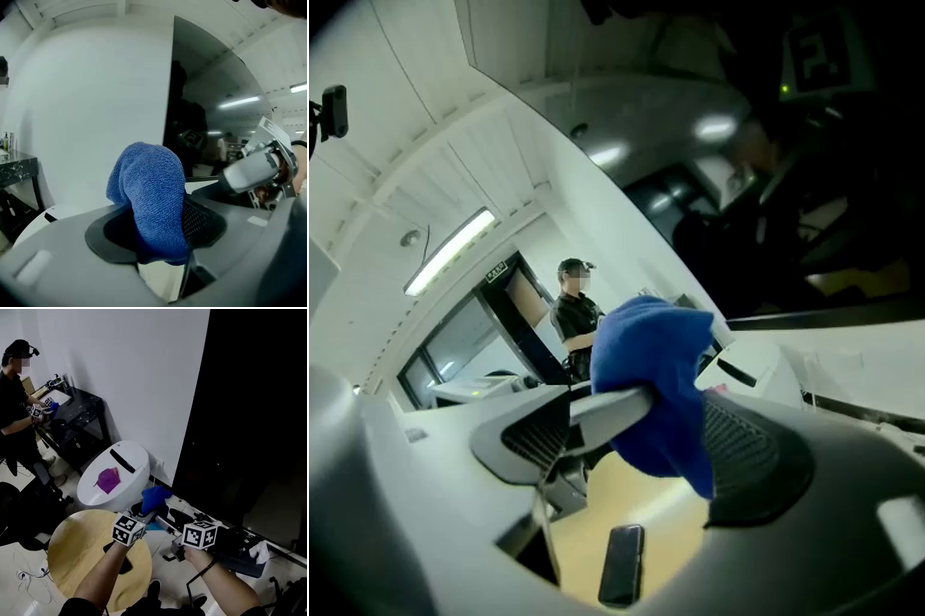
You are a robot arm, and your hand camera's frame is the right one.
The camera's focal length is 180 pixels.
the spot at pixel [527, 165] distance from lens (feet)	5.4
the spot at pixel [532, 177] camera distance (feet)	6.1
distance from camera to the spot at pixel [538, 212] (feet)	7.4
estimated 3D distance, the spot at pixel [514, 361] to the spot at pixel [515, 261] (feet)	4.9
more distant of the spot at pixel [507, 305] / the spot at pixel [734, 357]	spot at pixel [507, 305]
line length the spot at pixel [527, 165] to the spot at pixel [734, 357] (feet)	8.4
3D distance between the spot at pixel [507, 305] and the spot at pixel [538, 212] (feet)	5.0
